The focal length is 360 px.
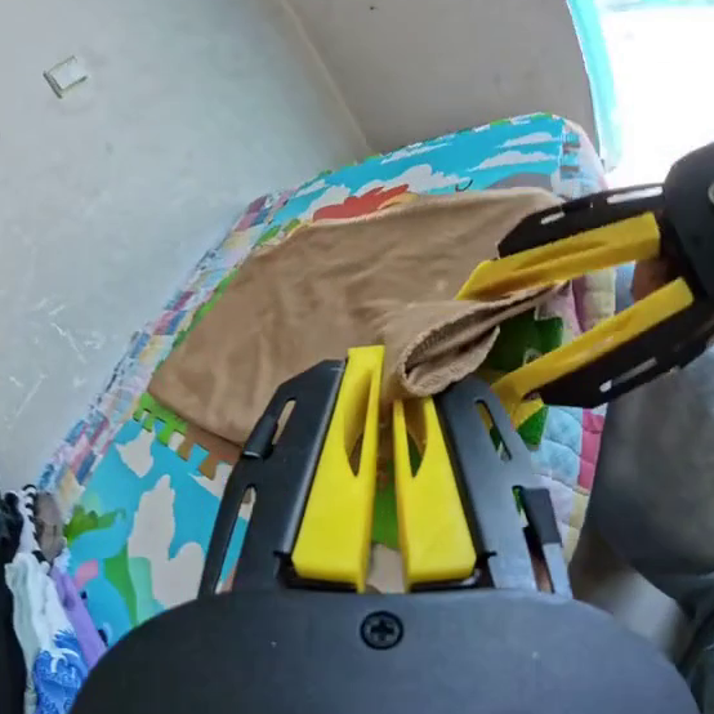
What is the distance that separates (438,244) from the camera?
465 millimetres

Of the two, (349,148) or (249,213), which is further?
(349,148)

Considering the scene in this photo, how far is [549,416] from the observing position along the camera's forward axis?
1.050 feet

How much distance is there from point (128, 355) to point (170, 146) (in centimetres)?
74.6

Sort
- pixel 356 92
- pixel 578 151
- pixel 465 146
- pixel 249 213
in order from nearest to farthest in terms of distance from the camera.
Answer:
pixel 578 151 < pixel 465 146 < pixel 249 213 < pixel 356 92

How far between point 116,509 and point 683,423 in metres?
0.89

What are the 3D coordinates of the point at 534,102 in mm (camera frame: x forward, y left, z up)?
(1326, -823, 1213)

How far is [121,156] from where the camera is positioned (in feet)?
3.13

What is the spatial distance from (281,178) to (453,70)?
98.5cm

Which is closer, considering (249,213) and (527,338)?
(527,338)

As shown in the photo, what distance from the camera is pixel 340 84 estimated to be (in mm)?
1644

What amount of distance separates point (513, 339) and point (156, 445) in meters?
0.62

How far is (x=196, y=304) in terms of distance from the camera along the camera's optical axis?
0.95 metres

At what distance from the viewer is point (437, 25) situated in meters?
1.19

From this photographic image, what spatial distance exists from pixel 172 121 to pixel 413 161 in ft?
3.15

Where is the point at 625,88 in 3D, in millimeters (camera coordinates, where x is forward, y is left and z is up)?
(1165, -1316, 1343)

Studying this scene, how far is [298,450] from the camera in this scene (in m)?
0.09

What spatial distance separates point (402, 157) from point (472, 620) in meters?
0.92

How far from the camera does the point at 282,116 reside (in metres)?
1.45

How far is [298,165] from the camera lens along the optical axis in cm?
156.2

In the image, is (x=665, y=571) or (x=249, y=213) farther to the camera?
(x=249, y=213)

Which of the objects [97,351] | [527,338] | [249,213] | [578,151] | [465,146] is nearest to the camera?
[527,338]

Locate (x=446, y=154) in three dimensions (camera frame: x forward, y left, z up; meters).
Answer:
(0.691, -0.187, 0.438)
